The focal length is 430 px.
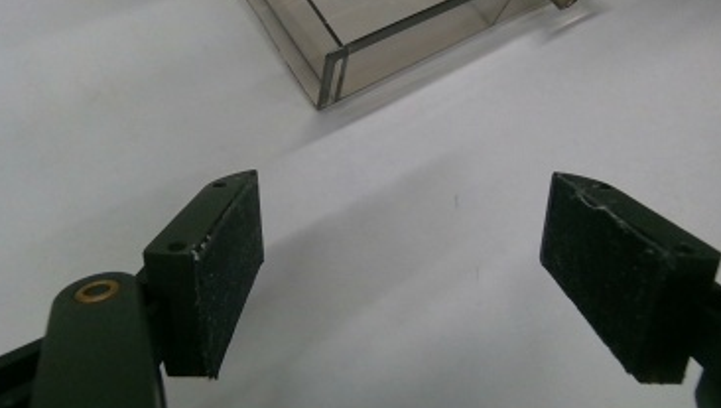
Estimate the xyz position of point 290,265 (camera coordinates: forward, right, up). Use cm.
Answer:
(12.7, -2.1, -1.8)

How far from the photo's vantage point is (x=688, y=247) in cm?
6.6

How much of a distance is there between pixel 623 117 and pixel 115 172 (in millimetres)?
179

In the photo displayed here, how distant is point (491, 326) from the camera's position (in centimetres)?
12.9

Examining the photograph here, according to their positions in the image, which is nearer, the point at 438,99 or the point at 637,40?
the point at 438,99

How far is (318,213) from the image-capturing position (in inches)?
5.24

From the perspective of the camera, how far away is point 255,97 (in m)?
0.143

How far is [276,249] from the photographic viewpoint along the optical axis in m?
0.128

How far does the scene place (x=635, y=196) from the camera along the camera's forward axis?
0.493 ft

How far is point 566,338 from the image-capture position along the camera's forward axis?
131 millimetres

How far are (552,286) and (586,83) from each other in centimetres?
8.3

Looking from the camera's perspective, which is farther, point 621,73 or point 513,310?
point 621,73

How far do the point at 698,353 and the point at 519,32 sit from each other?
136 mm

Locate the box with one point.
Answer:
(377,24)

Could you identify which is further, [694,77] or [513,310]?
[694,77]

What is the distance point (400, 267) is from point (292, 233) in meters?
0.034

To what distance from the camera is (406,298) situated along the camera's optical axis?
0.420 ft

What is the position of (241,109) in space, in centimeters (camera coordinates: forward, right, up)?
(14.1, -4.0, 3.2)
